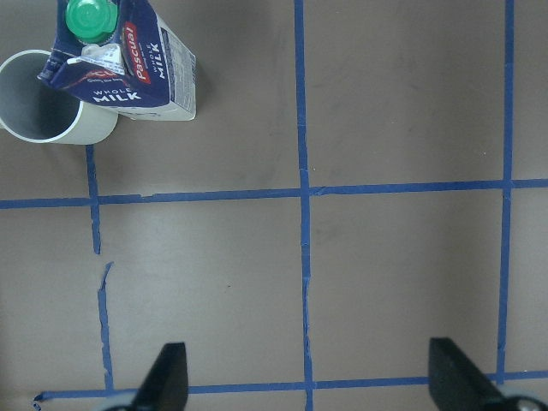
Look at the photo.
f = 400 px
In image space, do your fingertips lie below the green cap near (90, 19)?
yes
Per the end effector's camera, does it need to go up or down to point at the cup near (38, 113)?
up
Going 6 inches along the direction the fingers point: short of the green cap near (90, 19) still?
no
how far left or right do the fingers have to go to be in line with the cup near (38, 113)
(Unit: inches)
10.3 inches to the left
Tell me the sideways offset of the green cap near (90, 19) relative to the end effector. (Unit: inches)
5.2 inches to the left
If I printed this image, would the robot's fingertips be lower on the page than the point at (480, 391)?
no
